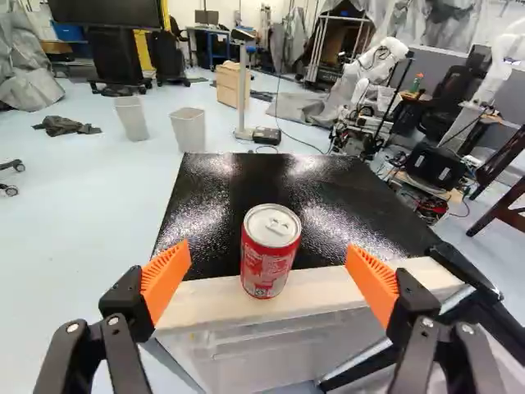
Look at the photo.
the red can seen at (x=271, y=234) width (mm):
51
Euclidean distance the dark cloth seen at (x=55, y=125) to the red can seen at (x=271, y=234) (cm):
308
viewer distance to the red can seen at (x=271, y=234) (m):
0.17
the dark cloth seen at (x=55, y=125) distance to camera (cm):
203
